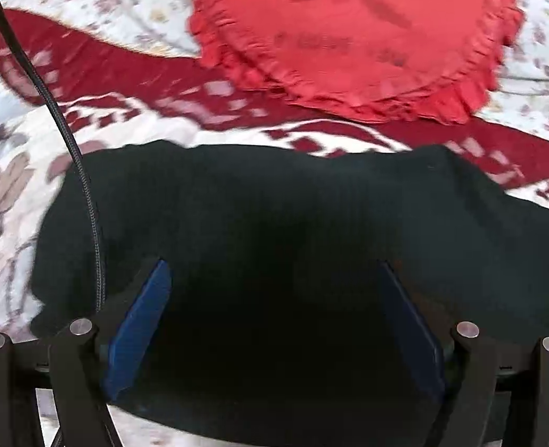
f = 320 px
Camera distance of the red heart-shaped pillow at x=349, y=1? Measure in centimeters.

The camera is 25.5 cm from the red heart-shaped pillow at x=349, y=1.

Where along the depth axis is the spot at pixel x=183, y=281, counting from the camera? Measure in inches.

About 6.4 in from the camera.

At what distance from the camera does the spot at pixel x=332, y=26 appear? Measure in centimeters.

Estimated at 26.6 cm.

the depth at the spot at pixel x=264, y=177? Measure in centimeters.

That's 18.6 cm.

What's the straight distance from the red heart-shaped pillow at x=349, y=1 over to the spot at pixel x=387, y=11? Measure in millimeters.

Straight line: 40 mm.

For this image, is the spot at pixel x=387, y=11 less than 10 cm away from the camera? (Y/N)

N.

